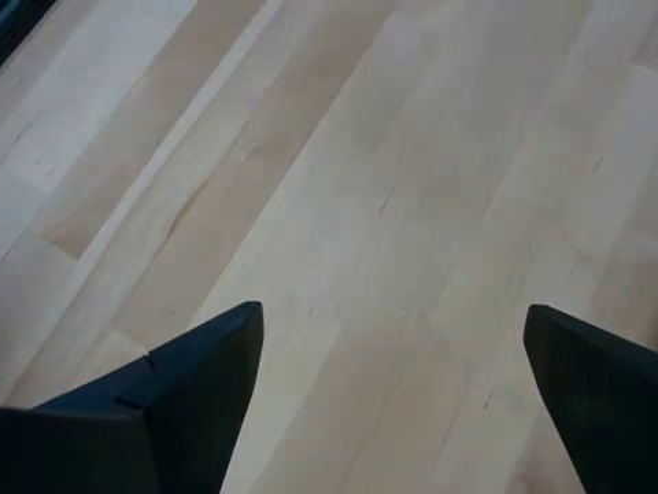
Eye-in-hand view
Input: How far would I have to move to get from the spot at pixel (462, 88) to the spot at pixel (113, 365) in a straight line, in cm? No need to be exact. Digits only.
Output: 33
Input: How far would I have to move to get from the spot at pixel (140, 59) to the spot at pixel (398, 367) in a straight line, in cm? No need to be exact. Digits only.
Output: 31
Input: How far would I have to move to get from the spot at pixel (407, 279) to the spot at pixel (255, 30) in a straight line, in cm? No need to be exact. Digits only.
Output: 23
